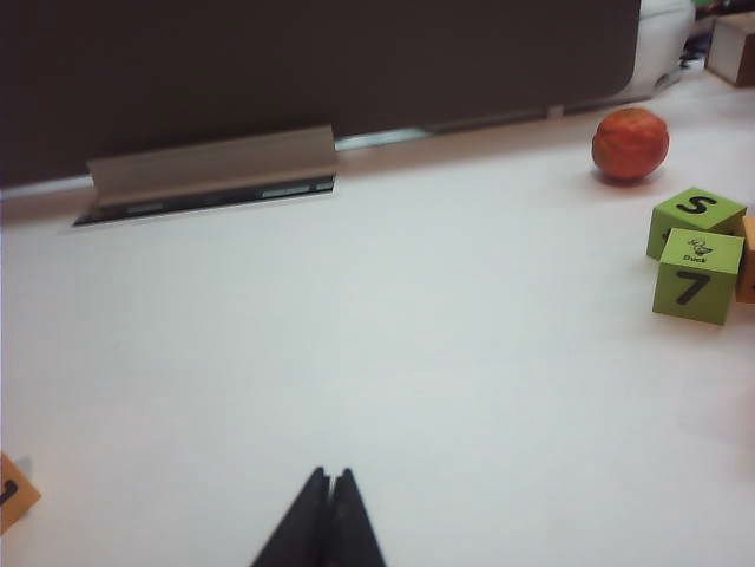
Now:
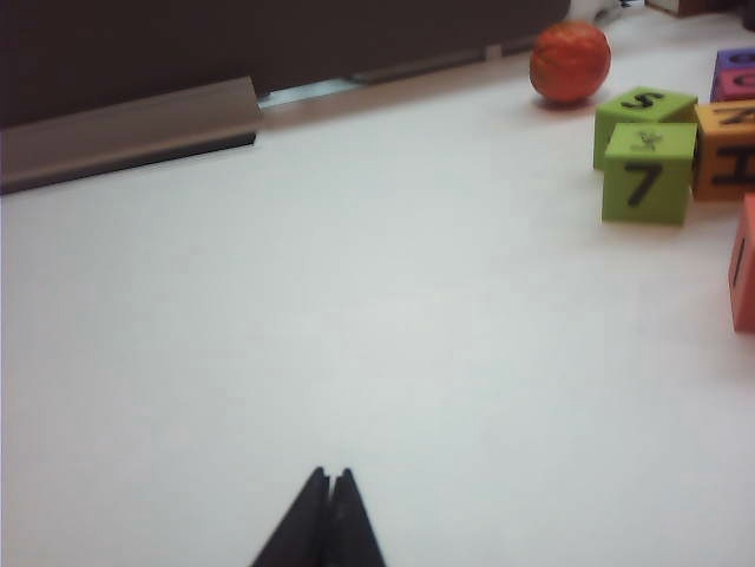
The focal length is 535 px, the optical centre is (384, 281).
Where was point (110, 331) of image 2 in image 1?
[224, 372]
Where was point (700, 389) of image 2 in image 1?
[726, 487]
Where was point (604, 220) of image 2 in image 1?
[653, 312]
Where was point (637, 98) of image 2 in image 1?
[692, 201]
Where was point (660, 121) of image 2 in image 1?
[711, 229]
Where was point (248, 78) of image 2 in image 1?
[329, 126]
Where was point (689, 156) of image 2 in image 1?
[734, 269]
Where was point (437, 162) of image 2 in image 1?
[502, 230]
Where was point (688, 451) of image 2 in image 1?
[712, 541]
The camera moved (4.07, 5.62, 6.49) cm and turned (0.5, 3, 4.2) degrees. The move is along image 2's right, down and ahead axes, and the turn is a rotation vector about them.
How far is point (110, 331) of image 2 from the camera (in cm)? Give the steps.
In image 1: (224, 372)
Lens distortion: small
Without the rotation = (224, 372) rotated by (-0.5, -3, -4.2) degrees = (200, 391)
Disparity in x = 200 - 110 = 90 px
Pixels from centre = 200 - 384 = -184 px
Depth = (focal length * move right - pixels from centre * move ahead) / disparity = (535 * 4.07 - (-184) * 6.49) / 90 = (2177.45 - (-1194.16)) / 90 = 3371.61 / 90 = 37.5 cm
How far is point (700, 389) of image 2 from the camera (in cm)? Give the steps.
In image 1: (726, 487)
Lens distortion: small
Without the rotation = (726, 487) rotated by (-0.5, -3, -4.2) degrees = (703, 462)
Disparity in y = 462 - 389 = 73 px
Pixels from centre = 462 - 281 = 181 px
Depth = (focal length * move down - pixels from centre * move ahead) / disparity = (535 * 5.62 - 181 * 6.49) / 73 = (3006.7 - 1174.69) / 73 = 1832.01 / 73 = 25.1 cm
